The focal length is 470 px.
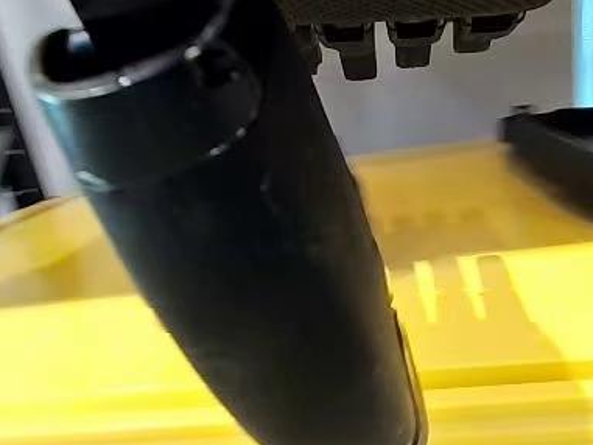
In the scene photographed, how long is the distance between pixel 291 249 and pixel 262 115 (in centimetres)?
1.8

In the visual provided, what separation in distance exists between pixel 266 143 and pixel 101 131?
1.7 cm

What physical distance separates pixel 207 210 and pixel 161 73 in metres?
0.016

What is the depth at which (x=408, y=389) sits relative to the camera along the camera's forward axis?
0.288 feet

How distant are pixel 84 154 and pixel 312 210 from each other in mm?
27

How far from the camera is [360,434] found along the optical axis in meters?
0.081

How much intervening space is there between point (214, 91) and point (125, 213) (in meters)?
0.019

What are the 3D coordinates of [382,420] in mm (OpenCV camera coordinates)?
(15, 34, 82)

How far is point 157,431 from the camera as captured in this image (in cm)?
15.1

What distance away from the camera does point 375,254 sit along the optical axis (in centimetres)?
7.6

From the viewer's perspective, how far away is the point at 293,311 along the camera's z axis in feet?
0.223

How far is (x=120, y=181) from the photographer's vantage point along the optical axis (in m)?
0.057

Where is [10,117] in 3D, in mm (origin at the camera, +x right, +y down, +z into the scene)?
(-380, -145, 694)

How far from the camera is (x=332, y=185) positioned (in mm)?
65

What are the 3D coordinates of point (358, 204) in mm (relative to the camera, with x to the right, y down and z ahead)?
(9, -3, 71)

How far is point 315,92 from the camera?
0.066 metres

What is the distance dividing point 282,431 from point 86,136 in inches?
2.10

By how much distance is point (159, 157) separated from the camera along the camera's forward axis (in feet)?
0.182
